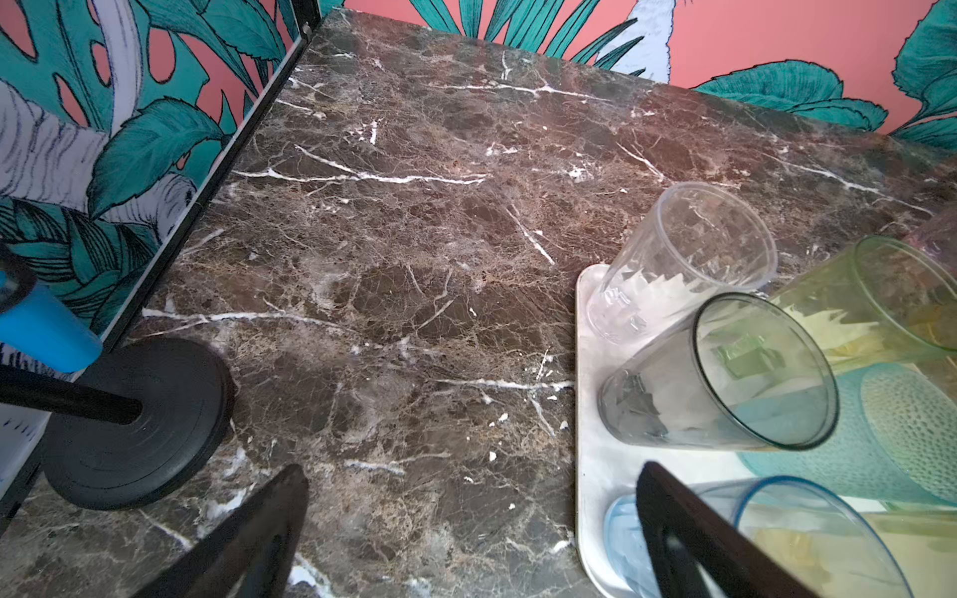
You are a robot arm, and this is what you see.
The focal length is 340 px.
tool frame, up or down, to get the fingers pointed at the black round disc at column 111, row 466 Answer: down
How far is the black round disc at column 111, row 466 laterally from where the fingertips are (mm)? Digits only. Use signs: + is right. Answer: -246
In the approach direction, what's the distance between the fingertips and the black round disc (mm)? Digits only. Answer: 92
